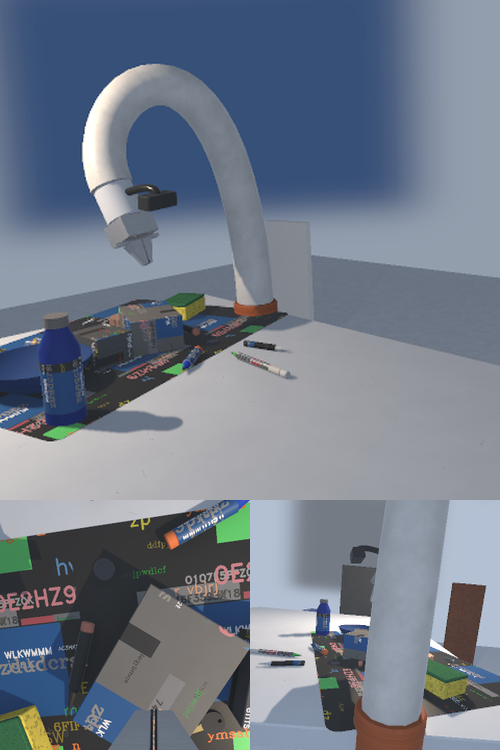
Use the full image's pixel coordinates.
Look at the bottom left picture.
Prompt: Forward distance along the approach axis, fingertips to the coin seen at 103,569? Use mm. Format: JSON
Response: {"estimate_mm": 166}

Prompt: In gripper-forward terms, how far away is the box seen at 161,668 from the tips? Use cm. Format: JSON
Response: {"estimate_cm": 7.6}

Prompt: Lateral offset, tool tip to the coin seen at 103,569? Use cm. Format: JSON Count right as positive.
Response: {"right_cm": -4.9}

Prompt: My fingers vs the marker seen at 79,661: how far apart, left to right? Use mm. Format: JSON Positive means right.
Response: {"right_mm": -72}

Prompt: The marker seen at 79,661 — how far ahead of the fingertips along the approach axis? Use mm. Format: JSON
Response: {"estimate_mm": 119}

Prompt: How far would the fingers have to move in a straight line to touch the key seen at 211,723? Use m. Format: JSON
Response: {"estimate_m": 0.161}

